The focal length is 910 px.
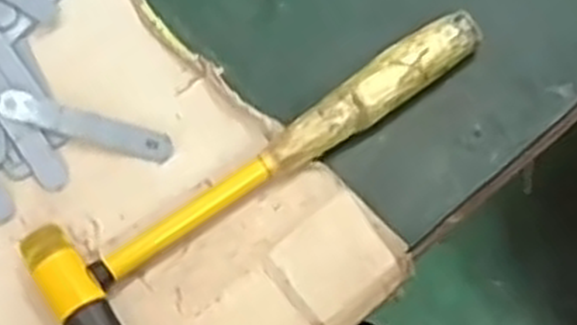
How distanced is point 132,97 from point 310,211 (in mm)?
118

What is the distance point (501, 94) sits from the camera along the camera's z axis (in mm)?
503

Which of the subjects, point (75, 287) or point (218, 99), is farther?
point (218, 99)

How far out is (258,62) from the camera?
50.7 cm

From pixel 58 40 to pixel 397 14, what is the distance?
0.633 feet

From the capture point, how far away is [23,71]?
489mm

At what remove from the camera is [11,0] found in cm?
51.0

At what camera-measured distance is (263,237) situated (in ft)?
1.502

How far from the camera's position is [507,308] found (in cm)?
122.3

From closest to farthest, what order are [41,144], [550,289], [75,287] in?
[75,287] < [41,144] < [550,289]

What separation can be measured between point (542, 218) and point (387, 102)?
2.780 ft

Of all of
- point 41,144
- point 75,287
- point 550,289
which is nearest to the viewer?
point 75,287

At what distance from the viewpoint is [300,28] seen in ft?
1.702

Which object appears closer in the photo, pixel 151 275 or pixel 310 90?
pixel 151 275

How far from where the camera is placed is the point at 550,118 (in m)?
0.497

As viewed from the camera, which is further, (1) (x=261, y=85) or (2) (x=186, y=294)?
(1) (x=261, y=85)

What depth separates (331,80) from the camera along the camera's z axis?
503mm

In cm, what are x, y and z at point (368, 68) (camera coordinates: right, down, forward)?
(4.2, -5.0, 48.4)

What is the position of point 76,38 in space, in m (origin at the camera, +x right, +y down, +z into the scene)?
(-0.120, -0.070, 0.513)

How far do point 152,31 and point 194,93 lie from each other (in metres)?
0.049

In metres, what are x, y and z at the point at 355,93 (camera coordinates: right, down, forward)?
(0.035, -0.036, 0.475)

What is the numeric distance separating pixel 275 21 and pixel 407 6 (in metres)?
0.076

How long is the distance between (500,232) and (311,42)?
2.708 ft
